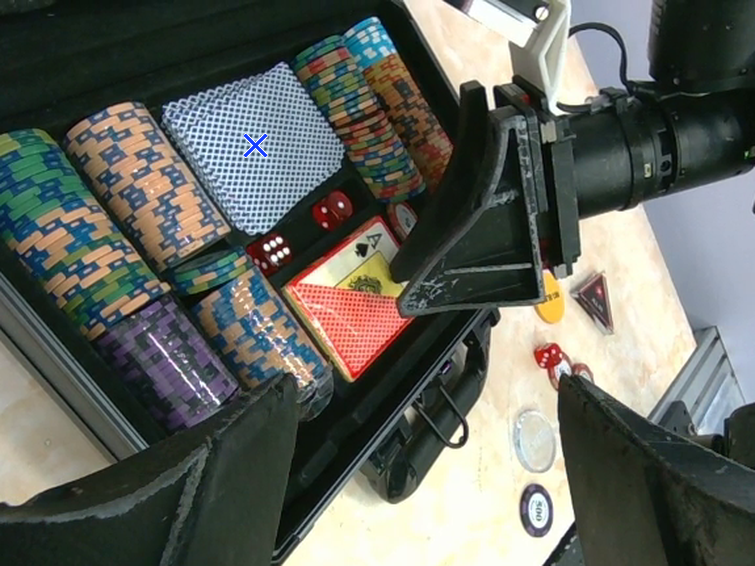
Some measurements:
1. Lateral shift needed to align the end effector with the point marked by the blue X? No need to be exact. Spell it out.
left four inches
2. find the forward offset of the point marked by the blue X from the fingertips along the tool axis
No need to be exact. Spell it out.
seven inches
